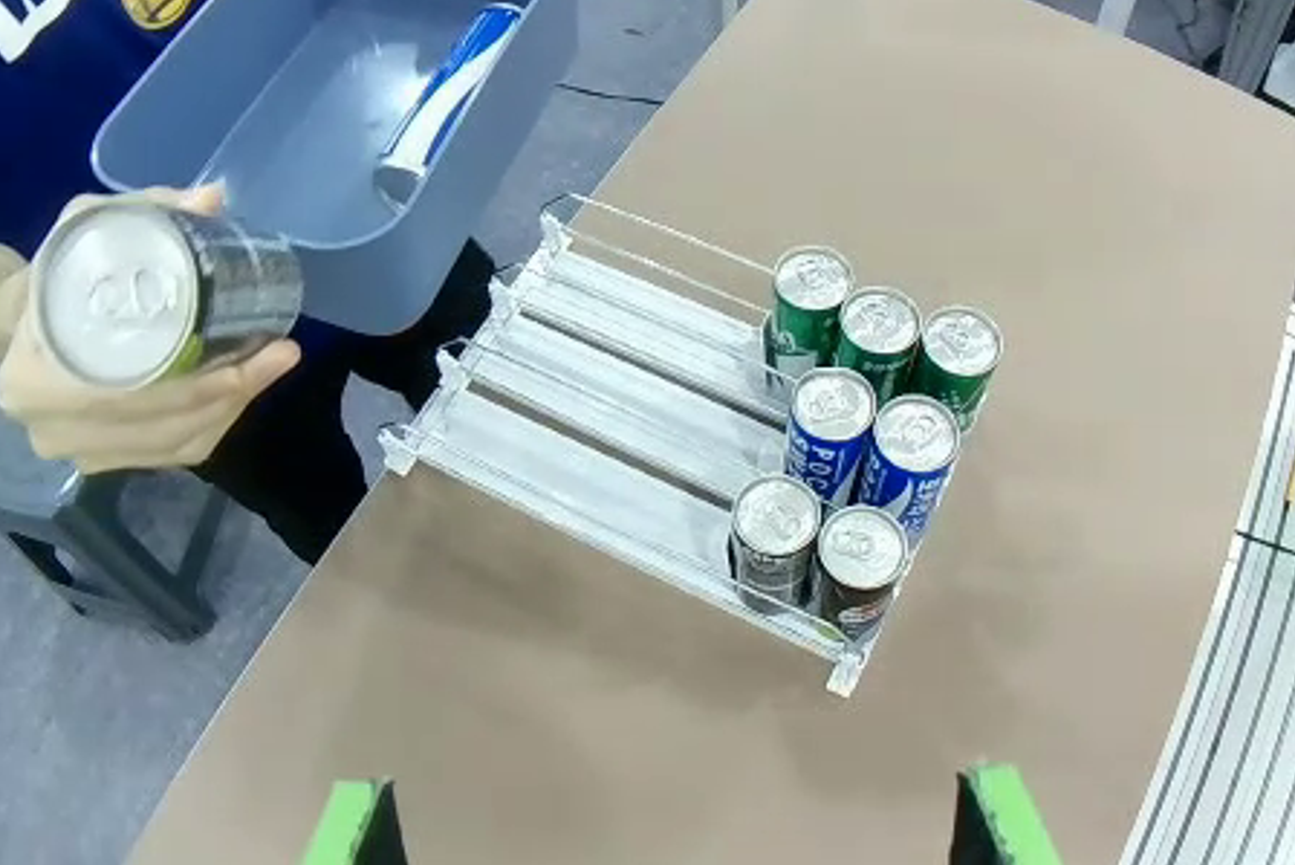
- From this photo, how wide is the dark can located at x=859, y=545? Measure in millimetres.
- 50 millimetres
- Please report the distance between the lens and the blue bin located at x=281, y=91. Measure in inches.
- Roughly 24.1 inches.
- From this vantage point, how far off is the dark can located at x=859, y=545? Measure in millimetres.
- Estimated at 592 millimetres.
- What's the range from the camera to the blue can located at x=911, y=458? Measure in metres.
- Its depth is about 0.596 metres.
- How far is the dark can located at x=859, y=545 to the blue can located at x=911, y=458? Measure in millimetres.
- I'd say 59 millimetres.
